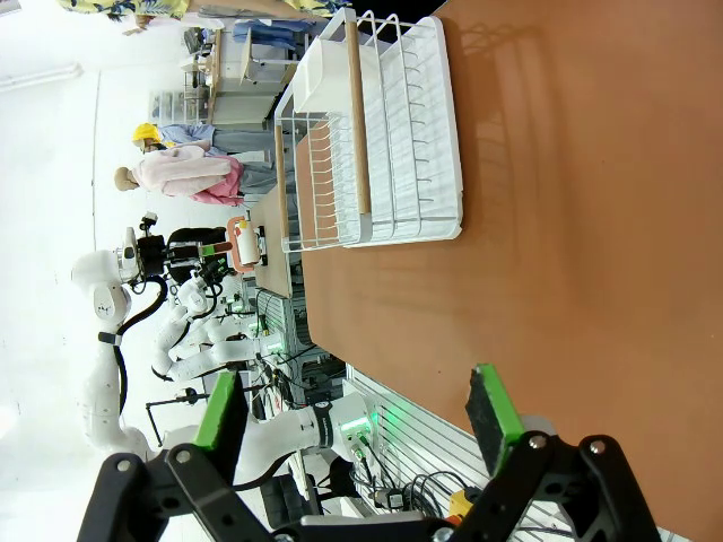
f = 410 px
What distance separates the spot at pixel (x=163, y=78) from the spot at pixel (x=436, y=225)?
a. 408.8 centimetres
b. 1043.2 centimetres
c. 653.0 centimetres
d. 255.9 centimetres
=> a
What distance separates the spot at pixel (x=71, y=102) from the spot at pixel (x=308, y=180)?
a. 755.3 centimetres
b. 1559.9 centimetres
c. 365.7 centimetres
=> c
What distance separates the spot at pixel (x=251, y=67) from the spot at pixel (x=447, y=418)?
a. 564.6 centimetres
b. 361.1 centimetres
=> b
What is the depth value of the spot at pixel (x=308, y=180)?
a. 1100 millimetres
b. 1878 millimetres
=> a
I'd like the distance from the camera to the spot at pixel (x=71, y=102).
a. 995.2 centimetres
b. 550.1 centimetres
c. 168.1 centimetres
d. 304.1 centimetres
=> d
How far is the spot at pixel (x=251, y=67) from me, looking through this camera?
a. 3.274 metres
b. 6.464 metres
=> a
